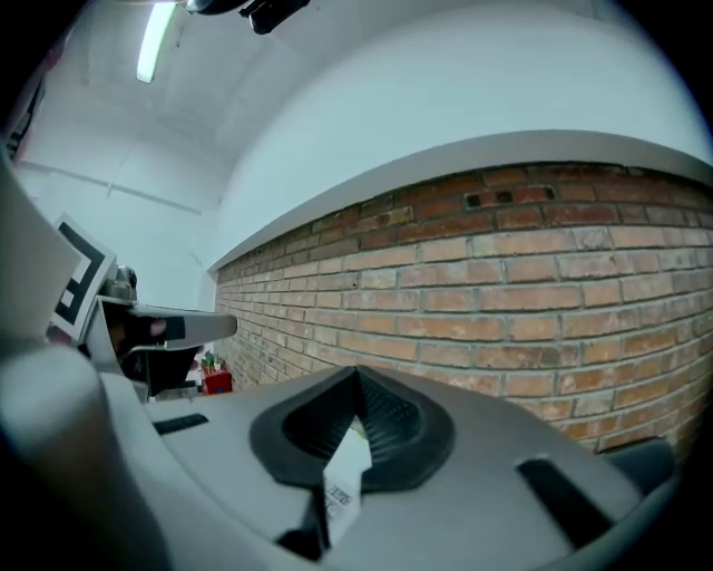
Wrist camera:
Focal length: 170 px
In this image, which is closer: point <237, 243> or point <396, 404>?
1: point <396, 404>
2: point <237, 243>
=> 1: point <396, 404>
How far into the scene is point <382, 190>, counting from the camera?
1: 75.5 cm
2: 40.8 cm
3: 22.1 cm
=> 2: 40.8 cm
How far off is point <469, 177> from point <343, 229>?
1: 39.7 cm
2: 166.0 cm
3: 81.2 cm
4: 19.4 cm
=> 1: 39.7 cm
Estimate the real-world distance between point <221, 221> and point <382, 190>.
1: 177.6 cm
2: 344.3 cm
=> 1: 177.6 cm
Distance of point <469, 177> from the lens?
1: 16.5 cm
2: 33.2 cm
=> 2: 33.2 cm
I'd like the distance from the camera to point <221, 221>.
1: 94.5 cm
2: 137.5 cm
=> 2: 137.5 cm
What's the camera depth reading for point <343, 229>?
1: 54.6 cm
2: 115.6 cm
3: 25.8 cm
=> 1: 54.6 cm
